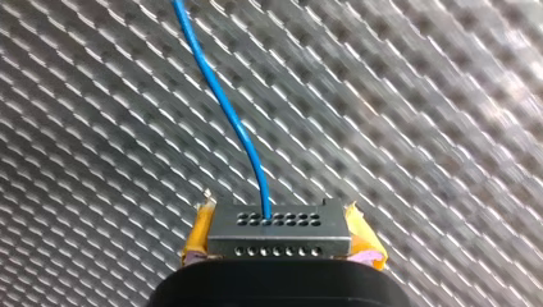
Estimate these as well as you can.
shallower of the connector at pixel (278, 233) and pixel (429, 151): connector at pixel (278, 233)
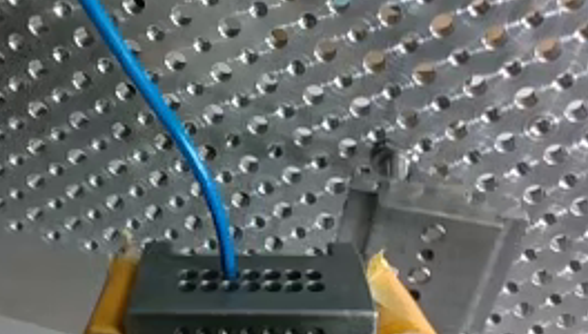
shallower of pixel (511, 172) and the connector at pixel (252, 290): connector at pixel (252, 290)
